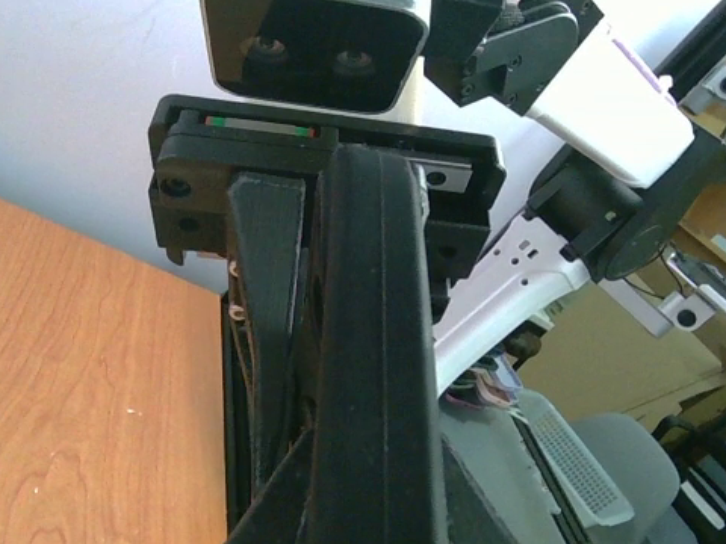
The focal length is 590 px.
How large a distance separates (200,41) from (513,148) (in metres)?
0.391

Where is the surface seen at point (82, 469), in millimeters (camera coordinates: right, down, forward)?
(-211, 148, 447)

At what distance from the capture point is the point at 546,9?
24.0cm

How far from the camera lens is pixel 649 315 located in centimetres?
80.1

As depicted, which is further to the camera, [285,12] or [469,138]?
[469,138]

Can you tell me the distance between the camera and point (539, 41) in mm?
242

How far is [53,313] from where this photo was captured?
0.541 m

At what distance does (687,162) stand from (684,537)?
113.40 inches

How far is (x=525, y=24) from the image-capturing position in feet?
0.774

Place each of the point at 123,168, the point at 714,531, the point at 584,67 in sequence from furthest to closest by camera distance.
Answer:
the point at 714,531 > the point at 123,168 > the point at 584,67

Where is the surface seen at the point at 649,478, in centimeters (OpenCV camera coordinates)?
(67.8, 48.8, 140.9)

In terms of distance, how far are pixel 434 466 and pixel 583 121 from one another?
0.307m

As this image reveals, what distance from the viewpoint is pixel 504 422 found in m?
1.011

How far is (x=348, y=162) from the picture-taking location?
9.2 centimetres

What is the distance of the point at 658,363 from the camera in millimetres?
3264

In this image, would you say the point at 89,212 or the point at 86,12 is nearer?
the point at 86,12

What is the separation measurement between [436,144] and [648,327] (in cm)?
75.1

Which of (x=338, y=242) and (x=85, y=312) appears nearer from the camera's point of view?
(x=338, y=242)

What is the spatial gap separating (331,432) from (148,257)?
28.57 inches

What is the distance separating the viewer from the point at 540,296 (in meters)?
0.454

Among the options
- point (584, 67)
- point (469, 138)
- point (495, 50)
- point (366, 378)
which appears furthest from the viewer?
point (584, 67)

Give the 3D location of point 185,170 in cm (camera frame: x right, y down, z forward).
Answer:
(-4.6, -2.7, 15.3)

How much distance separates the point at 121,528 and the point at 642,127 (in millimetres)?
449
